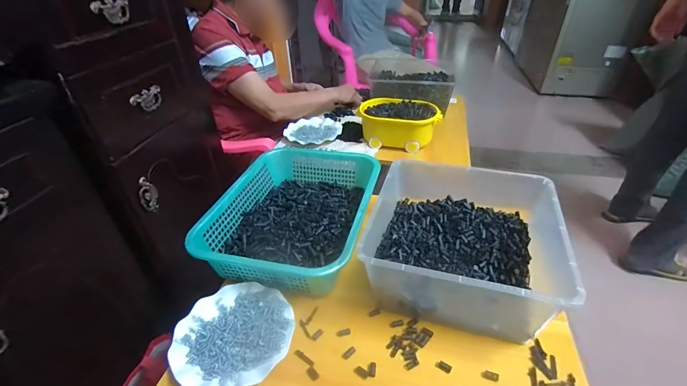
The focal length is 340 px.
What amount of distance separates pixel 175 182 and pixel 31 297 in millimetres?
345

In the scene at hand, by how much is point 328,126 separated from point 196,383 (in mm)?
835

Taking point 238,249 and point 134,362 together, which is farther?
point 134,362

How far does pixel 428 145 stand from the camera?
1.033 metres

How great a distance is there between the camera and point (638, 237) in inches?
46.56

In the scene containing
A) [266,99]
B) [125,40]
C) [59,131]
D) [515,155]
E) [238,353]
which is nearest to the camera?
[238,353]

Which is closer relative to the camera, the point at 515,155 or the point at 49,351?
the point at 49,351

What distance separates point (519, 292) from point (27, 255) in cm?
75.7

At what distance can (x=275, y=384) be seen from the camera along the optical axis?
47.6 centimetres

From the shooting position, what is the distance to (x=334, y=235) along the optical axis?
648mm

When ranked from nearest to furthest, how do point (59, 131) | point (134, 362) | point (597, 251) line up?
point (59, 131) → point (134, 362) → point (597, 251)

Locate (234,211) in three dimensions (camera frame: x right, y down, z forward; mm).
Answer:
(-230, 39, 714)

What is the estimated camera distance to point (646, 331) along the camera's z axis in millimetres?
1016

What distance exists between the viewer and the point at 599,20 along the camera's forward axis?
2.168 m

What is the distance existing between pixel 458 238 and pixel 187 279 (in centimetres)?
71.5

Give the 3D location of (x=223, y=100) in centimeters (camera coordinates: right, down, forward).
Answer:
(-40.4, -31.1, 113.9)

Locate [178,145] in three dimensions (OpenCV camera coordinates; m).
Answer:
(-0.409, -0.118, 0.840)

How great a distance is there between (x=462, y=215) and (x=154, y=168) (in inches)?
26.94

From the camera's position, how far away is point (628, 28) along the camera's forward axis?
2.117m

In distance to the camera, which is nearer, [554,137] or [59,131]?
[59,131]

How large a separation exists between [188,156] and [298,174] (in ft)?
0.949

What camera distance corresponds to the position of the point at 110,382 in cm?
78.4

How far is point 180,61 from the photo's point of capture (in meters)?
0.822
